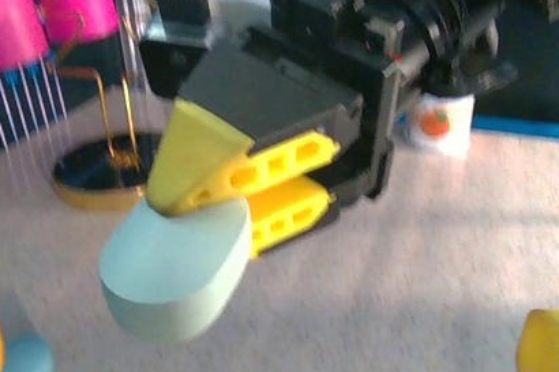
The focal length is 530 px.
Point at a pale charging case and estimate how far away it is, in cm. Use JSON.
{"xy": [175, 274], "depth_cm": 15.4}
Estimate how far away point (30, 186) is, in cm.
58.8
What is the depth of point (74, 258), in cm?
46.8
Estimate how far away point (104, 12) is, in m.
0.600
